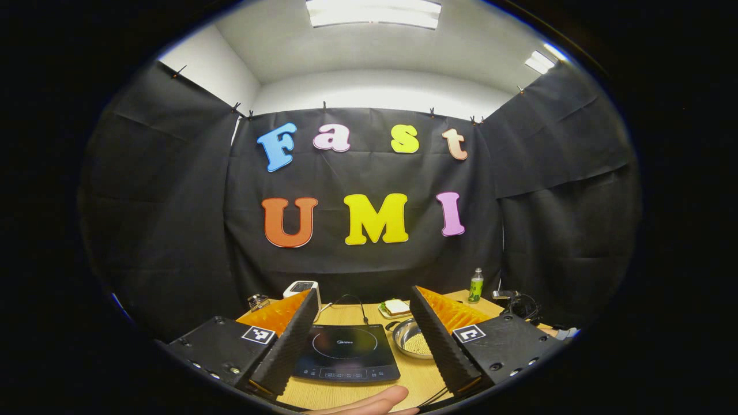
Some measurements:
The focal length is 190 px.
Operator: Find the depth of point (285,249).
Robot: 86.6 cm
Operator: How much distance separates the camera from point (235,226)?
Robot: 82.1 cm
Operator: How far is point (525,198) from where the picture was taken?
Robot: 81.6 cm
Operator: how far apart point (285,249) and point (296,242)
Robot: 7.5 cm
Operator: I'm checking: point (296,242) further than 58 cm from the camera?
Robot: Yes
